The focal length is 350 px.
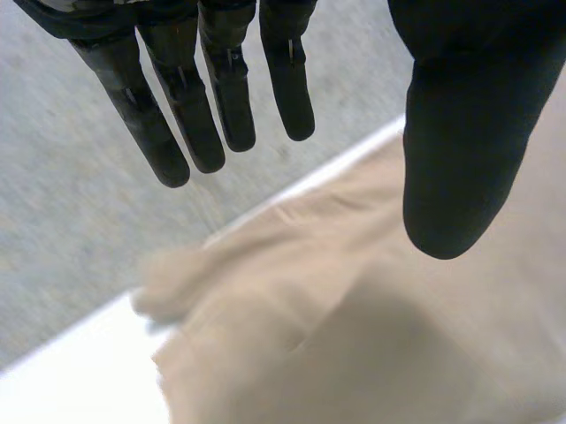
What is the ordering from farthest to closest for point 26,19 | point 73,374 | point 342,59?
point 342,59, point 26,19, point 73,374

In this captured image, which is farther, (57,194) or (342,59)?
(342,59)

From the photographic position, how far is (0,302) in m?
0.535

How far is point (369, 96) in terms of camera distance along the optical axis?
0.864 m

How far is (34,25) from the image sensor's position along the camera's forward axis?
542 millimetres

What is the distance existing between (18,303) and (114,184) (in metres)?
0.238

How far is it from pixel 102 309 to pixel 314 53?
26.82 inches

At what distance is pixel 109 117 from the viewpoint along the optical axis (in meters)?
0.595

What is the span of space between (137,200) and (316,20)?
1.836ft

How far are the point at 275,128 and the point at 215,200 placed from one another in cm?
20.5

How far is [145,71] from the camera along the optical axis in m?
0.619

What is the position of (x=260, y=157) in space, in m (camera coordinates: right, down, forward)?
(-0.049, -0.121, 0.731)

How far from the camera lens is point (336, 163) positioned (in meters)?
0.771

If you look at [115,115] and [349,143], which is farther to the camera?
[349,143]

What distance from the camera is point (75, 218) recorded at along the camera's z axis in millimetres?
577

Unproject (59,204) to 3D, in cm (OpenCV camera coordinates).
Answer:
(-36.8, -1.7, 56.5)

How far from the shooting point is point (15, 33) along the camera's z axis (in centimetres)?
53.1

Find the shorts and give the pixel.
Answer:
[355, 318]
